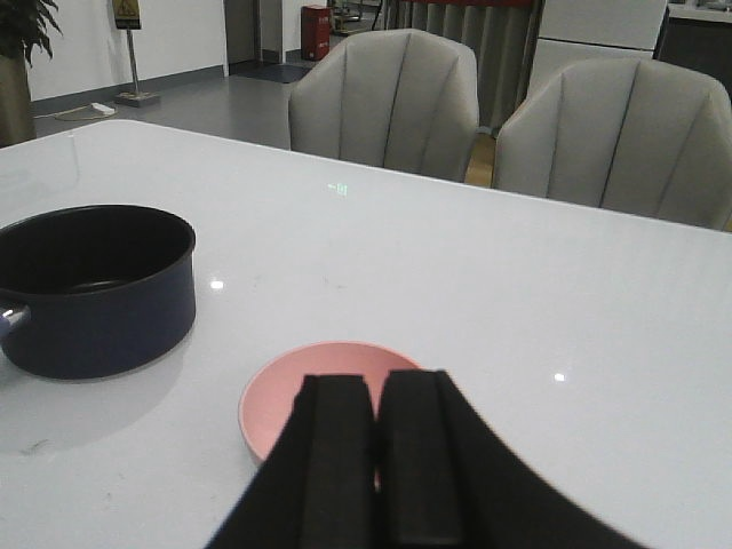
In this photo, does point x=229, y=430 lie less than 40 in from the point the shot was taken from? Yes or no? Yes.
camera to point x=341, y=209 distance pls 31.4 in.
Out of point x=113, y=237 and point x=517, y=172, which is closer in? Point x=113, y=237.
depth of point x=329, y=316 22.0 in.
